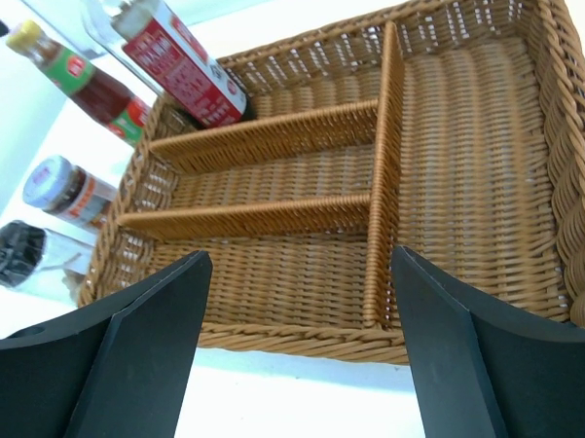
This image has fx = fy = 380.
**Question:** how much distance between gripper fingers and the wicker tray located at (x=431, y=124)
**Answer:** 223 millimeters

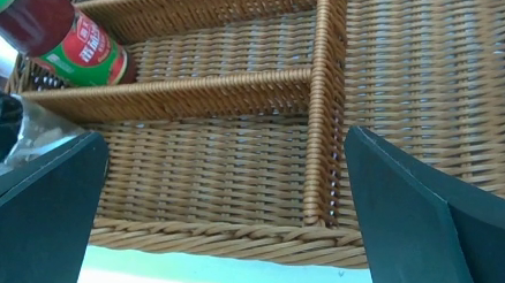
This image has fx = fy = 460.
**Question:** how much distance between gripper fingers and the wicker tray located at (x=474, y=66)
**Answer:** 196 millimeters

